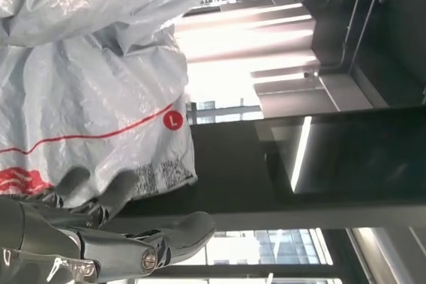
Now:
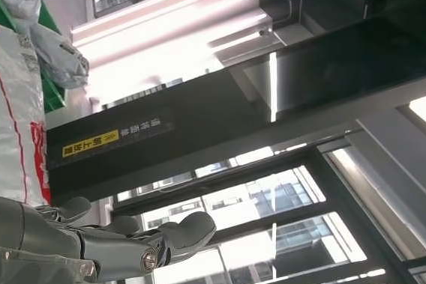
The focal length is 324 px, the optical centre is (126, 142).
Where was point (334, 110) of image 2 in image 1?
[367, 208]
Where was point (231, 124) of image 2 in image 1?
[240, 190]
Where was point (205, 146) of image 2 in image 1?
[203, 209]
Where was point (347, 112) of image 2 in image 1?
[382, 214]
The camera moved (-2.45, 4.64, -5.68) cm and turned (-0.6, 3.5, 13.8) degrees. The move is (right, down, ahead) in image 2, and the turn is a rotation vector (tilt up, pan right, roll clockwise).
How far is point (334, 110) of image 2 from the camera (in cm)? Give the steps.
Same point in image 1: (367, 208)
Lens distortion: small
With the camera's turn undone = (367, 208) rotated by (0.6, -3.5, -13.8) degrees = (345, 147)
Disparity in y = 147 − 110 = 37 px
Pixels from centre = 147 − 142 = 5 px
Depth = (focal length × move down − pixels from centre × move ahead) / disparity = (324 × 4.64 − 5 × (-5.68)) / 37 = (1503.36 − (-28.4)) / 37 = 1531.76 / 37 = 41.4 cm
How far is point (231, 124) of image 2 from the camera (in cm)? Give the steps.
Same point in image 1: (240, 190)
Lens distortion: small
With the camera's turn undone = (240, 190) rotated by (0.6, -3.5, -13.8) degrees = (226, 160)
Disparity in y = 160 − 124 = 36 px
Pixels from centre = 160 − 142 = 18 px
Depth = (focal length × move down − pixels from centre × move ahead) / disparity = (324 × 4.64 − 18 × (-5.68)) / 36 = (1503.36 − (-102.24)) / 36 = 1605.6 / 36 = 44.6 cm
